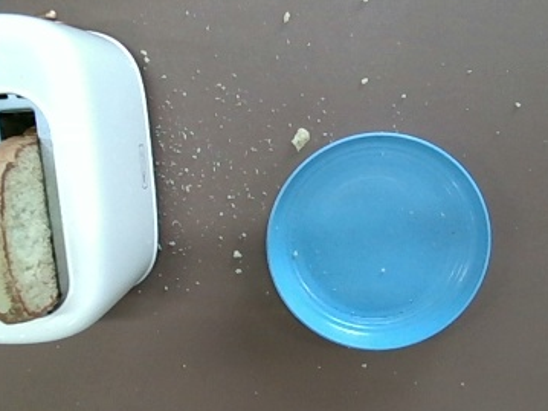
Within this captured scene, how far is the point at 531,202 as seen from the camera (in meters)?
0.531

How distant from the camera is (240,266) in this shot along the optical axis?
0.555 m

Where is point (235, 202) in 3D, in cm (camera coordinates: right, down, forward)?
(-3.5, -0.2, 54.5)

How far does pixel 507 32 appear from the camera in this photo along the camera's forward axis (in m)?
0.507

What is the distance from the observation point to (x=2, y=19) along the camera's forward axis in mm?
379

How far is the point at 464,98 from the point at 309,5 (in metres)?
0.158

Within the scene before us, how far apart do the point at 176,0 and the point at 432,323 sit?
0.365 m

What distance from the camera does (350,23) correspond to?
51.3cm

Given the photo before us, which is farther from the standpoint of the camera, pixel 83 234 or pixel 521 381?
pixel 521 381

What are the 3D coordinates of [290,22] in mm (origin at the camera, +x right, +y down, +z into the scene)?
(15, -158, 515)

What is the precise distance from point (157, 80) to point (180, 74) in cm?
2.1

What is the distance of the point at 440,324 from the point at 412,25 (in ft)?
0.868

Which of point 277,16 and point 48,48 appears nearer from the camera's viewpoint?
point 48,48

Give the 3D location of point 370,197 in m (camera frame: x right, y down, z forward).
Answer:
(0.086, -0.007, 0.531)

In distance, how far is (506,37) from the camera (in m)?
0.508

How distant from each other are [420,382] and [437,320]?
0.076 metres

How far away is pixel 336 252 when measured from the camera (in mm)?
542

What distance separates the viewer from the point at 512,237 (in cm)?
53.8

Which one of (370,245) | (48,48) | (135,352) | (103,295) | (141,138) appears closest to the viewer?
(48,48)

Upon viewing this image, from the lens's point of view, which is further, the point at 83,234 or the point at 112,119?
the point at 112,119

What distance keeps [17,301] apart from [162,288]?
0.745ft

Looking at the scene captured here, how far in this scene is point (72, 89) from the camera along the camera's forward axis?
0.384 metres

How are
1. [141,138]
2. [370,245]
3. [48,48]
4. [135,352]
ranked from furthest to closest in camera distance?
[135,352], [370,245], [141,138], [48,48]
